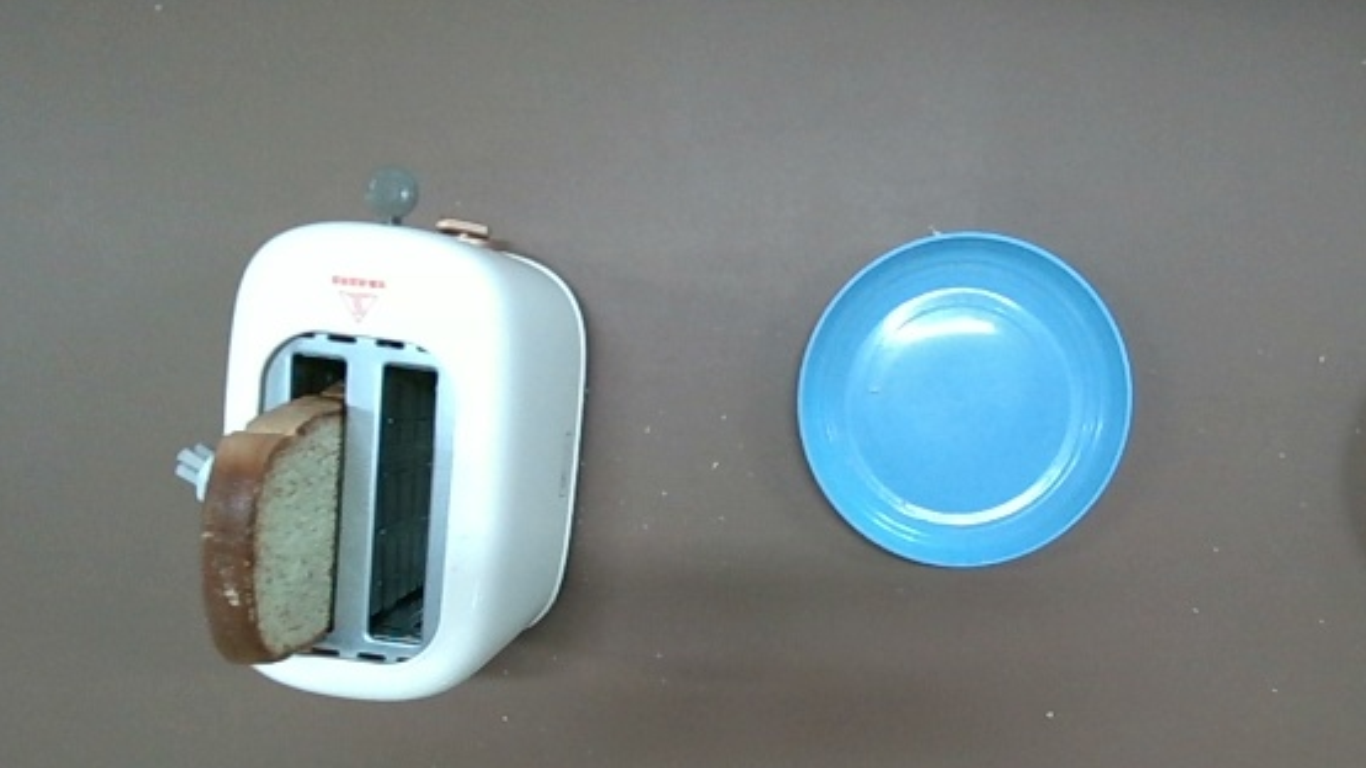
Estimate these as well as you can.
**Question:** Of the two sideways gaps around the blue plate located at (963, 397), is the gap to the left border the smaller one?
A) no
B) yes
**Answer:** A

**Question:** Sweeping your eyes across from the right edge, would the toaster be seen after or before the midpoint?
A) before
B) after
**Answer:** B

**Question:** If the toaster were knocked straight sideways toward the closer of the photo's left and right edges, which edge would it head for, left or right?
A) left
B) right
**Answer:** A

